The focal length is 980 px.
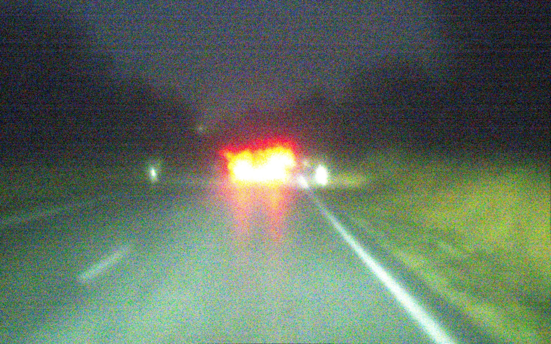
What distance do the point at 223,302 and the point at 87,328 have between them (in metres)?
1.99

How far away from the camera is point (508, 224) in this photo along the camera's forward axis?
1914 centimetres

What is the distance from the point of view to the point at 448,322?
903 cm

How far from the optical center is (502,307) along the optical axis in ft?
34.2

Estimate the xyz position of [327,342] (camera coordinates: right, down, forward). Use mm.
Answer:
(433, 1403, 7946)

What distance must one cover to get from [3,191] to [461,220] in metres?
17.6

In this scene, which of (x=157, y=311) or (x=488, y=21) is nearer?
(x=157, y=311)

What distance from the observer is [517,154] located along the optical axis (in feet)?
92.3

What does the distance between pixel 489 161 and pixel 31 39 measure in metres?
24.9

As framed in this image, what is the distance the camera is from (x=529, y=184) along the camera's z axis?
23.4 meters

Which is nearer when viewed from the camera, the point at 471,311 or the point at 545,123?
the point at 471,311

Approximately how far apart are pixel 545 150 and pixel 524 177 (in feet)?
7.45

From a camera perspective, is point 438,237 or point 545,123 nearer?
point 438,237

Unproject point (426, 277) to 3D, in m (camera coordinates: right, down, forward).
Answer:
(1.92, 1.36, 12.42)

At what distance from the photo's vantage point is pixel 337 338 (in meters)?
8.15

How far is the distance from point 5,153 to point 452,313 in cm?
3460

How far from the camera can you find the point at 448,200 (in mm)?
27714

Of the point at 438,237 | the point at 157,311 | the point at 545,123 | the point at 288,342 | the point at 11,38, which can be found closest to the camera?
the point at 288,342

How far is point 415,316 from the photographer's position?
31.5ft

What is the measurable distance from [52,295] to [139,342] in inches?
114

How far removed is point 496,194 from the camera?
2438 centimetres

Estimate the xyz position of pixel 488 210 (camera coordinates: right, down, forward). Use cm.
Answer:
(505, 99, 2314)

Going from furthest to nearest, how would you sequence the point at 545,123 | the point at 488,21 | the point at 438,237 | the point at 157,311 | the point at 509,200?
the point at 488,21
the point at 545,123
the point at 509,200
the point at 438,237
the point at 157,311
